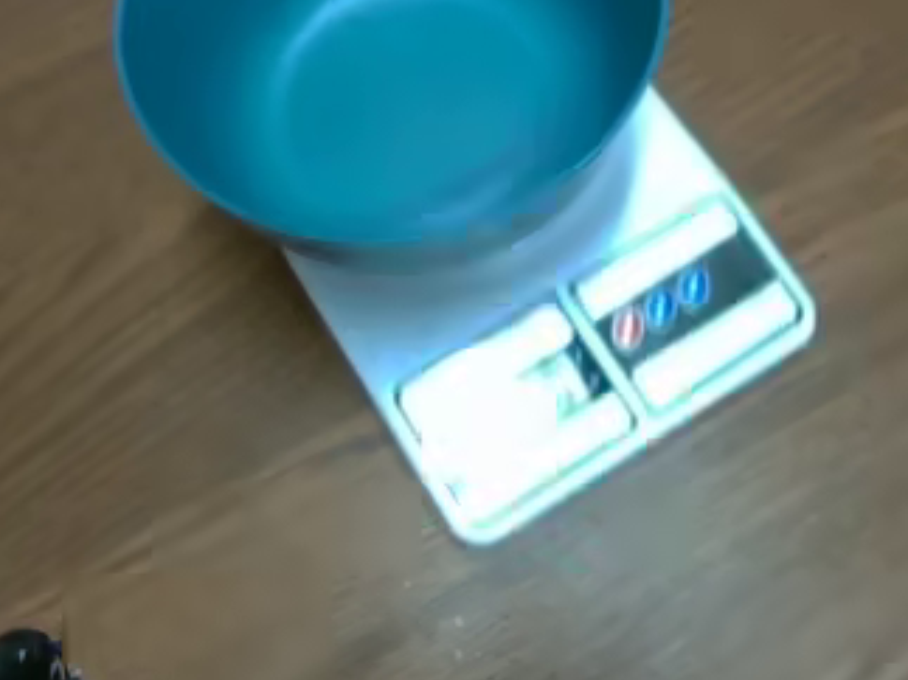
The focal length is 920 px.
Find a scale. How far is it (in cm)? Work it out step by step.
Pixel: (541, 358)
Endpoints: (376, 407), (735, 190)
Apparent size = √((735 - 376)² + (407 - 190)²) = 419 px
Real size ≈ 15.3 cm
Depth = focal length · real size / apparent size = 920 · 15.3 / 419 = 33.6 cm
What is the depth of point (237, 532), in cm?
32.7
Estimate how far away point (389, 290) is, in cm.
32.9
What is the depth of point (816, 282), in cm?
34.9
